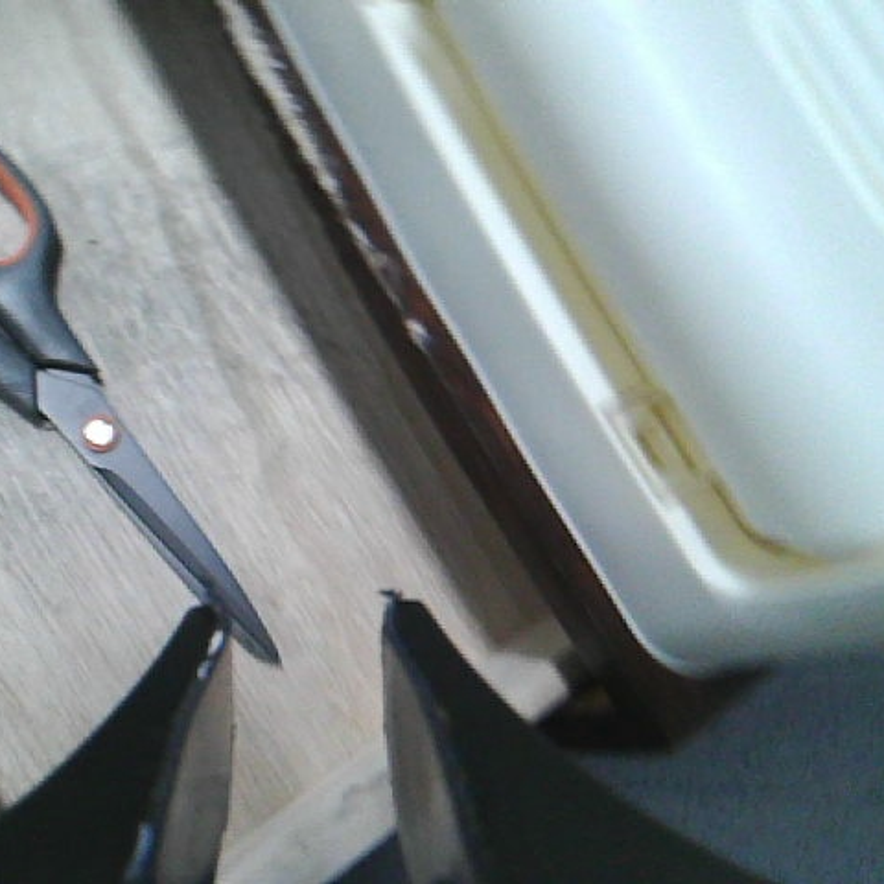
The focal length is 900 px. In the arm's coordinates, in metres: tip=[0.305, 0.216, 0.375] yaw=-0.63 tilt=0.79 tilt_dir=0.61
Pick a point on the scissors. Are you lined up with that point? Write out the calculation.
Scissors: pixel (24, 354)
Going straight down, the gripper lands at: (325, 667)
Offset right in the image ~ -0.043 m
Offset up in the image ~ 0.098 m
Image right, in the arm's axes = (cos(yaw), sin(yaw)) = (cos(-0.63), sin(-0.63)) = (0.808, -0.589)
Image up, in the arm's axes = (-sin(yaw), cos(yaw)) = (0.589, 0.808)
Move = offset right * image right + offset up * image up = -0.043 * (0.808, -0.589) + 0.098 * (0.589, 0.808) = (0.023, 0.105) m
Target = tip + move = (0.305, 0.216) + (0.023, 0.105) = (0.328, 0.321) m
Distance to move = sqrt(0.023**2 + 0.105**2) = 0.107 m
Lined up (within 0.02 m)? 0.107 >= 0.02, so no
